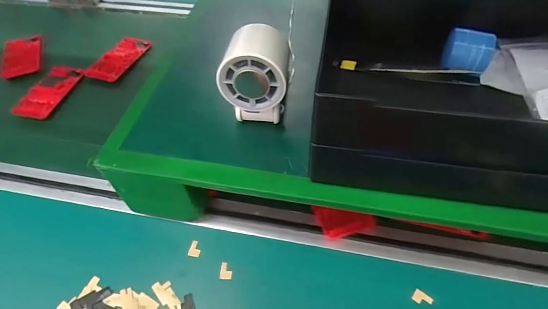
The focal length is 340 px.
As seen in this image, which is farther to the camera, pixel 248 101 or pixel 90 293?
pixel 90 293

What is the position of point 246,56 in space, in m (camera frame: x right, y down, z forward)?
(-0.023, -0.082, 0.284)

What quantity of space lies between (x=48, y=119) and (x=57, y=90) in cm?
5.3

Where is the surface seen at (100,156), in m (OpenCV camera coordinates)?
(-0.173, 0.002, 0.338)

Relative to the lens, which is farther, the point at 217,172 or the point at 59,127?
the point at 59,127

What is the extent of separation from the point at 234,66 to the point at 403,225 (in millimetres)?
274

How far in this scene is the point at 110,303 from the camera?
35.9 cm

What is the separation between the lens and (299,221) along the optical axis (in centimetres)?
42.9

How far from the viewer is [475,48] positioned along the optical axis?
11.12 inches

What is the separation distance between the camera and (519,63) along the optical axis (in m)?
0.30

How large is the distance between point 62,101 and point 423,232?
1.847ft

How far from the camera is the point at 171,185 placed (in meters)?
0.35

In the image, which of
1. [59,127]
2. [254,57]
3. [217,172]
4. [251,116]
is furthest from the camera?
[59,127]

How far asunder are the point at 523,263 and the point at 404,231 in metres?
0.13

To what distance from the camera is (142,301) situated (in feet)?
1.18

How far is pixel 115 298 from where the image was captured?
36.2 centimetres

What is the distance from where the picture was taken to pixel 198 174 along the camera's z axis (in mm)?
320

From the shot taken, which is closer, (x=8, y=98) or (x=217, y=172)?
(x=217, y=172)

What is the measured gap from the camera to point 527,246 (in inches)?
14.67

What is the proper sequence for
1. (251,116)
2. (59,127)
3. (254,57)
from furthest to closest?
1. (59,127)
2. (251,116)
3. (254,57)

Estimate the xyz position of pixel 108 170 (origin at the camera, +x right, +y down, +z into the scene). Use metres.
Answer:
(-0.165, 0.016, 0.337)

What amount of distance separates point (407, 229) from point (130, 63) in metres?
0.52

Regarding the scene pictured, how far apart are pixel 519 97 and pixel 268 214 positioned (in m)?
0.29
